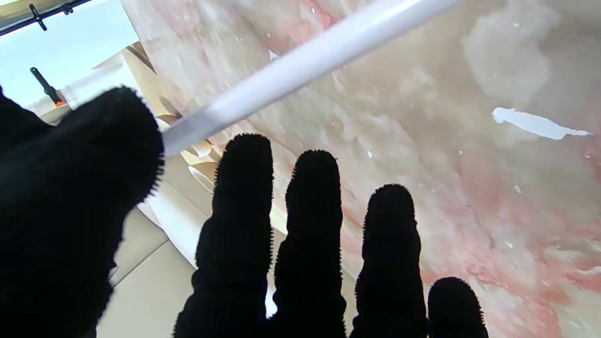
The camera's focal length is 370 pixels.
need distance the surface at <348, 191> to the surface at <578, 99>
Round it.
Roughly 23 cm
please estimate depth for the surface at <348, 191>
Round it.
Roughly 38 cm
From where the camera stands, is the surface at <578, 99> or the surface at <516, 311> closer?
The surface at <578, 99>
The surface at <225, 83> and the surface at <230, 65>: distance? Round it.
Roughly 5 cm
